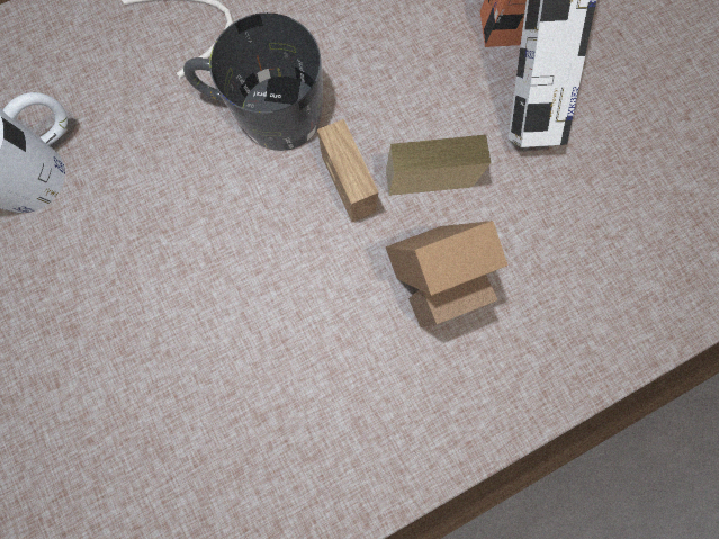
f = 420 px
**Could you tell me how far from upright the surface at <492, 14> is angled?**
~1 deg

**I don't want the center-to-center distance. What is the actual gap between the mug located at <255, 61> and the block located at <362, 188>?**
~0.02 m

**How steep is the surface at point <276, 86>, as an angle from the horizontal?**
~0 deg

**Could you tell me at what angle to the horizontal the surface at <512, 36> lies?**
~90 deg

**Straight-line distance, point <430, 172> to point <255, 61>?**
~0.21 m

